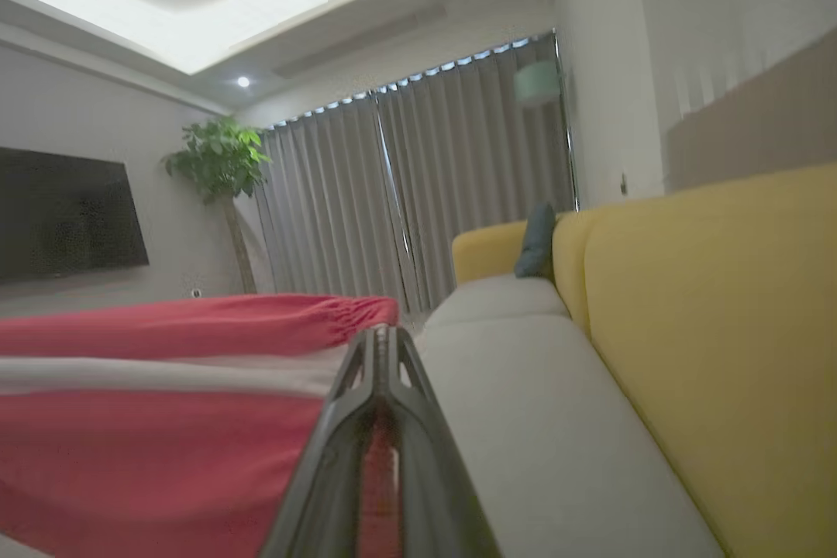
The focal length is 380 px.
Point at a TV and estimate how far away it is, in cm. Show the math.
Pixel: (10, 215)
Edges: (4, 148), (23, 280)
Apparent size = sqrt((23 - 4)**2 + (280 - 148)**2) = 133 px
Actual size ~ 71.1 cm
Distance = focal length * actual size / apparent size = 380 * 71.1 / 133 = 203.1 cm
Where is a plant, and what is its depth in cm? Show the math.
Pixel: (220, 160)
Edges: (183, 131), (256, 185)
Apparent size = sqrt((256 - 183)**2 + (185 - 131)**2) = 91 px
Actual size ~ 76.1 cm
Distance = focal length * actual size / apparent size = 380 * 76.1 / 91 = 317.8 cm
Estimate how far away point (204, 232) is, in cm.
328.7
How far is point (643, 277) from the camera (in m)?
0.64
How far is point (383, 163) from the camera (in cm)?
355.5
